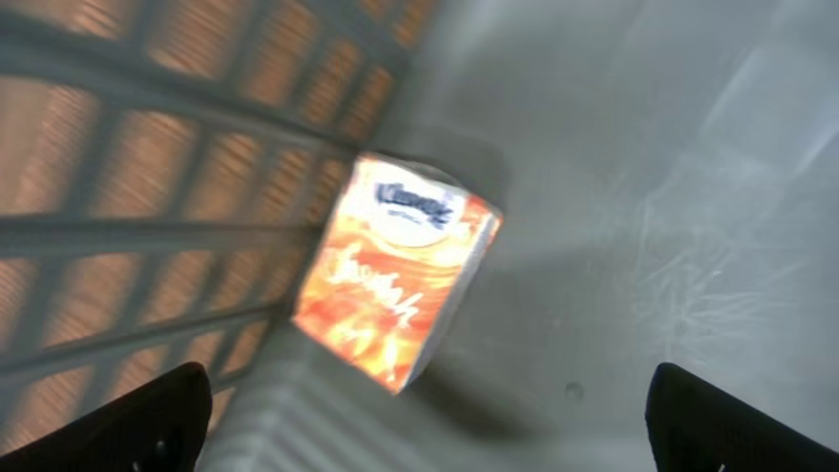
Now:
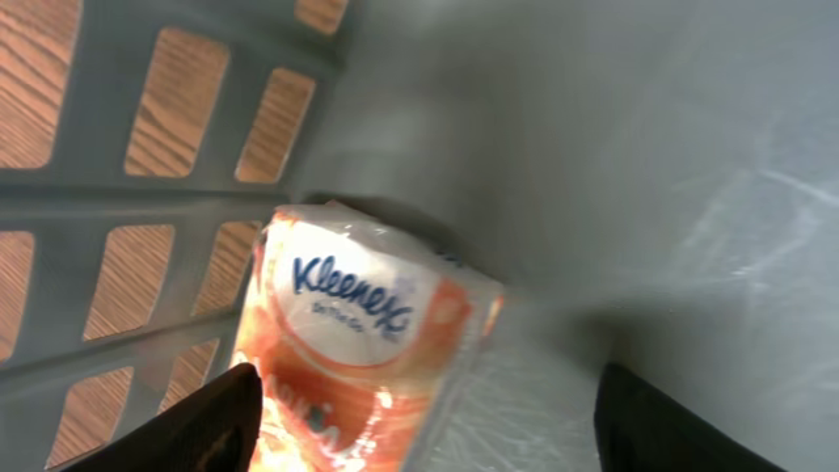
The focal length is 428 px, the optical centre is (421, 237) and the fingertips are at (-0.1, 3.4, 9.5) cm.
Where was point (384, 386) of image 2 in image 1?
[433, 258]
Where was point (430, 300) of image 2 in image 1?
[464, 205]
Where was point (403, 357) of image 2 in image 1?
[447, 239]
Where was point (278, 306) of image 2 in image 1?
[363, 212]
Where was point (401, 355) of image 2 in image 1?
[446, 238]
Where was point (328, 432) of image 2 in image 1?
[394, 291]
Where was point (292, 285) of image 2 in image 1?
[374, 199]
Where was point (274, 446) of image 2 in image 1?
[350, 310]
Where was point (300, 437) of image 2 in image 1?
[372, 299]
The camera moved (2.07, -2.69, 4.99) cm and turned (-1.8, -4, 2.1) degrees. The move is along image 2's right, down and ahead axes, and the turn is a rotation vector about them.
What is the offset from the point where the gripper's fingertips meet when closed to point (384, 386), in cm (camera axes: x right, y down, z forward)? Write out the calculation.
Same point in image 1: (433, 258)
Lens distortion: small
Without the rotation = (433, 258) rotated by (1.8, 4, -2.1) degrees = (463, 244)
Disparity in y = 244 - 386 = -142 px
Pixels from centre = 244 - 237 = 7 px
Depth = (focal length * move down - pixels from centre * move ahead) / disparity = (428 * (-2.69) - 7 * 4.99) / (-142) = (-1151.32 - 34.93) / (-142) = -1186.25 / (-142) = 8.4 cm
Right of the camera = (x - centre x) * depth / focal length = (384 - 421) * 8.4 / 428 = -0.7 cm
Down from the camera = (y - centre y) * depth / focal length = (386 - 237) * 8.4 / 428 = 2.9 cm
From the fingertips = (right, down, depth) - fingertips = (-0.7, 2.9, 8.4) - (-0.1, 3.4, 9.5) = (-0.6, -0.5, -1.1) cm
Between the fingers? yes
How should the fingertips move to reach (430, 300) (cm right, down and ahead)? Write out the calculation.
Same point in image 1: (464, 205)
Lens distortion: small
Without the rotation = (464, 205) rotated by (1.8, 4, -2.1) degrees = (493, 189)
Disparity in y = 189 - 300 = -111 px
Pixels from centre = 189 - 237 = -48 px
Depth = (focal length * move down - pixels from centre * move ahead) / disparity = (428 * (-2.69) - (-48) * 4.99) / (-111) = (-1151.32 - (-239.52)) / (-111) = -911.8 / (-111) = 8.2 cm
Right of the camera = (x - centre x) * depth / focal length = (430 - 421) * 8.2 / 428 = 0.2 cm
Down from the camera = (y - centre y) * depth / focal length = (300 - 237) * 8.2 / 428 = 1.2 cm
From the fingertips = (right, down, depth) - fingertips = (0.2, 1.2, 8.2) - (-0.1, 3.4, 9.5) = (0.3, -2.2, -1.3) cm
Between the fingers? no
